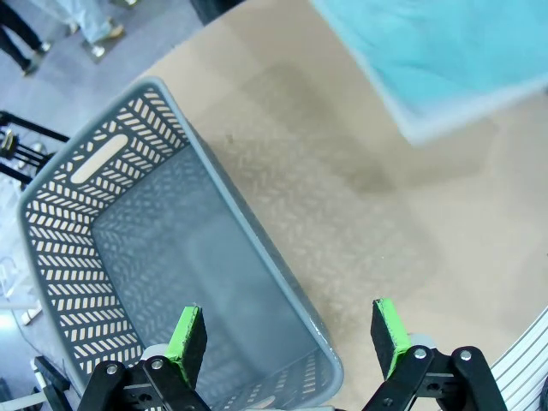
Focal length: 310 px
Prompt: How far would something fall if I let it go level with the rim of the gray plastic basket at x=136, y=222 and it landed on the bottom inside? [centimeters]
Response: 12.2

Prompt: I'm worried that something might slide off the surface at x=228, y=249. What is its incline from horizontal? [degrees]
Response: 1

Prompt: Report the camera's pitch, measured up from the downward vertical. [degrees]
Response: 15

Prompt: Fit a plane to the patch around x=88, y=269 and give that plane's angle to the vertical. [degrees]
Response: 0

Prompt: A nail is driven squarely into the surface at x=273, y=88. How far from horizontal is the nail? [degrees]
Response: 90

